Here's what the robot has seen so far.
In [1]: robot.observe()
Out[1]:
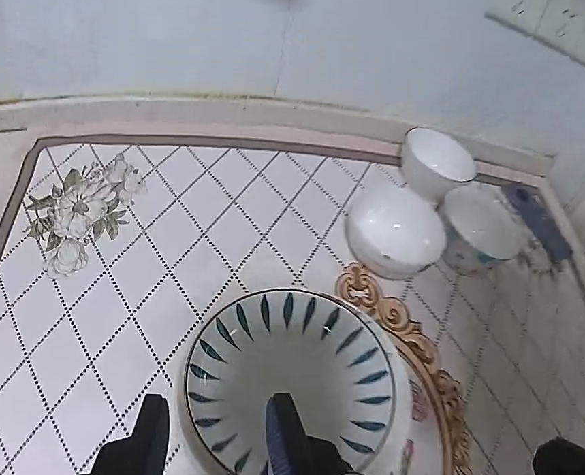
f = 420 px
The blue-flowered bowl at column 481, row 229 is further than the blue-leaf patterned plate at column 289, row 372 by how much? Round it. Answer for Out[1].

~11 cm.

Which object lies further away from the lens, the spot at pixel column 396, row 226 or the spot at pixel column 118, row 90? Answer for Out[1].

The spot at pixel column 118, row 90.

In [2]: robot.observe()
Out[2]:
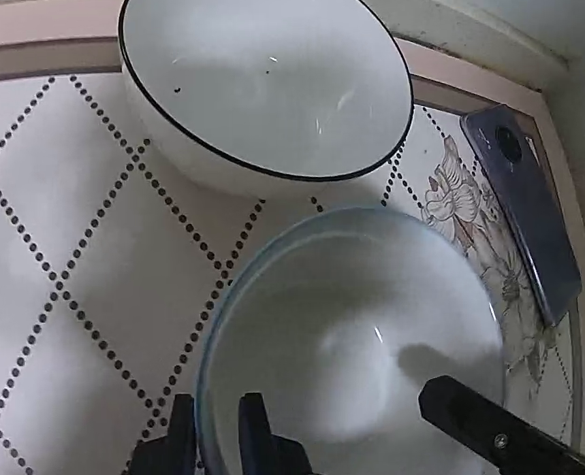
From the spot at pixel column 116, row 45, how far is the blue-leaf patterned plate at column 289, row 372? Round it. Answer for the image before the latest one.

~44 cm.

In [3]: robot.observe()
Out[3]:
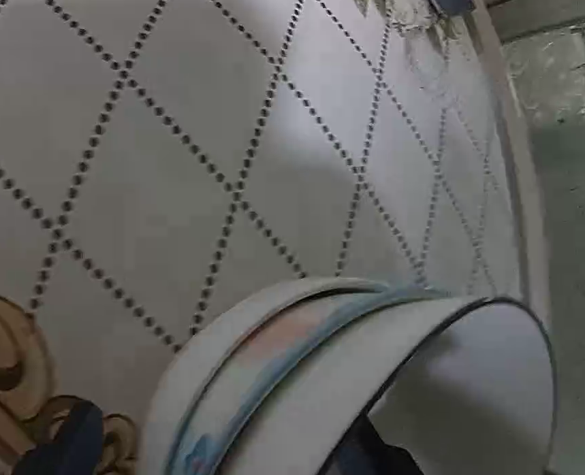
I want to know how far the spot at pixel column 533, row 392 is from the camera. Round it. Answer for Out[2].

~24 cm.

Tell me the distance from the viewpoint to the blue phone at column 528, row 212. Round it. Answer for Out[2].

~26 cm.

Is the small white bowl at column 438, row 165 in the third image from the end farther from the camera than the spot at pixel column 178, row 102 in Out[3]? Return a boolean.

True

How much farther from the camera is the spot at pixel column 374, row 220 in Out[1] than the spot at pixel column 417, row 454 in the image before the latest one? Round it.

30 cm.

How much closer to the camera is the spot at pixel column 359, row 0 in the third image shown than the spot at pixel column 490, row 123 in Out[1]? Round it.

41 cm.

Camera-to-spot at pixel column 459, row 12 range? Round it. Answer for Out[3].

~27 cm.

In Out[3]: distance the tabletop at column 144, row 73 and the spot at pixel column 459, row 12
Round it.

~26 cm.

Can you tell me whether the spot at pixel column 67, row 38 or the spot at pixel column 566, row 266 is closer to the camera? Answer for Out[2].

The spot at pixel column 67, row 38.

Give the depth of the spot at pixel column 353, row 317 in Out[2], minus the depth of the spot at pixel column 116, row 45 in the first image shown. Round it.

-29 cm.

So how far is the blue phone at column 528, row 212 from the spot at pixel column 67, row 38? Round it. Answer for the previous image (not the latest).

~30 cm.

